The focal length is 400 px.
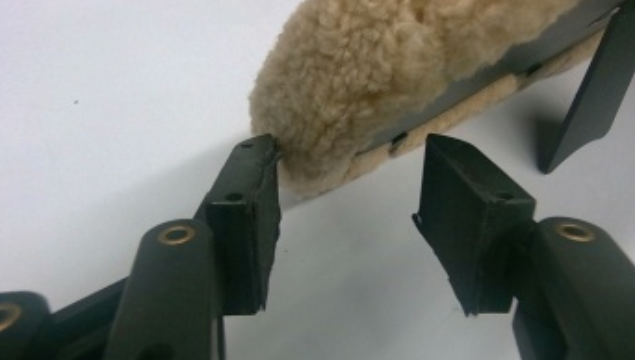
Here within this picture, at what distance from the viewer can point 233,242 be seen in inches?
3.14

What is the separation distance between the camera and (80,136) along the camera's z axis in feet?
0.537

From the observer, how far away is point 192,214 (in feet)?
0.503

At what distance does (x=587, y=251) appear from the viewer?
0.221ft

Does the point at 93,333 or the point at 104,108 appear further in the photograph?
the point at 104,108

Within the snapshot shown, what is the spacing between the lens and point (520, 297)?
7.7 cm

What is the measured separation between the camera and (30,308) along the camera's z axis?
61 mm

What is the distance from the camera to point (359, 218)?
162 mm

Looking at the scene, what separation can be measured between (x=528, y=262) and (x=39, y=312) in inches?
3.29

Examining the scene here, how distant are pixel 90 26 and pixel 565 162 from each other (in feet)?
0.777

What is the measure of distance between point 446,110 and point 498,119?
0.045 metres

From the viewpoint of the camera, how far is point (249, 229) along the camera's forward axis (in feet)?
0.259

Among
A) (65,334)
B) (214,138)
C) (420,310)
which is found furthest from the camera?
(214,138)

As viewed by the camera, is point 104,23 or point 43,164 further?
point 104,23

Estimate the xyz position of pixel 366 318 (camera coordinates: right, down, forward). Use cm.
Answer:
(1.8, 4.9, 14.3)

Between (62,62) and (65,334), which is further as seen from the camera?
(62,62)

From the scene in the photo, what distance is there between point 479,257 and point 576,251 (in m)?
0.018

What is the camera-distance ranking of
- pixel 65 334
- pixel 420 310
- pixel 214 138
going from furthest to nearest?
1. pixel 214 138
2. pixel 420 310
3. pixel 65 334

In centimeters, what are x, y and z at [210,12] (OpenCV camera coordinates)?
(-5.5, -8.7, 21.0)

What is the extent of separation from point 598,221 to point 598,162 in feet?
0.114

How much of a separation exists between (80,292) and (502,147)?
0.605 feet

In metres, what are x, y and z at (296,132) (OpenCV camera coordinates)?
(-0.005, -0.012, 0.100)

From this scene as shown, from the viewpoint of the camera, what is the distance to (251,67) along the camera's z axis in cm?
19.5
